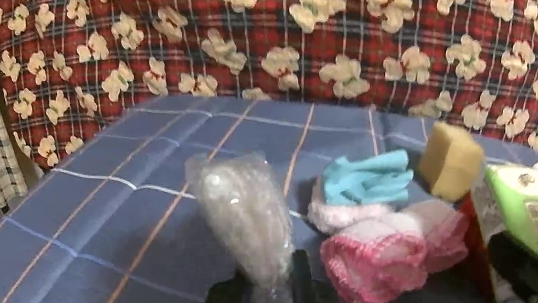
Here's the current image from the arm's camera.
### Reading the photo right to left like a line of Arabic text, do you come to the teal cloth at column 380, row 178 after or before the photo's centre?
before

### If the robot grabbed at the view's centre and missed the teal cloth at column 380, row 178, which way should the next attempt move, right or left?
right

